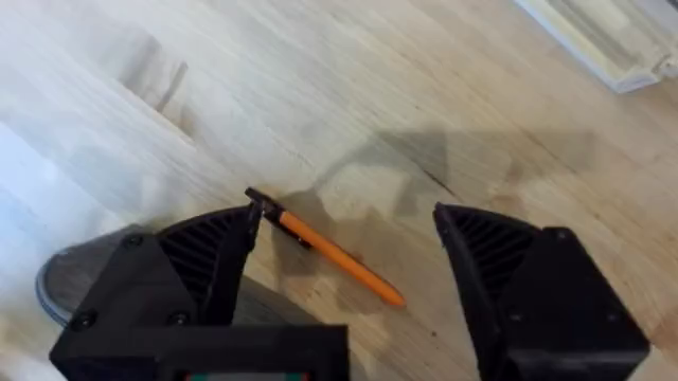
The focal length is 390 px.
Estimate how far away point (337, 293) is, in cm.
30.1
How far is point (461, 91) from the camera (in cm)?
28.2
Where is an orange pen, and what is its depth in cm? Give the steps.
Location: (277, 215)
Opposite edges: (246, 192), (404, 305)
Size in the image = √((404 - 246)² + (305 - 192)²) = 194 px
Physical size ≈ 14.7 cm
Distance from the camera = focal length · physical size / size in the image = 390 · 14.7 / 194 = 29.6 cm
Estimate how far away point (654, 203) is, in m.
0.272
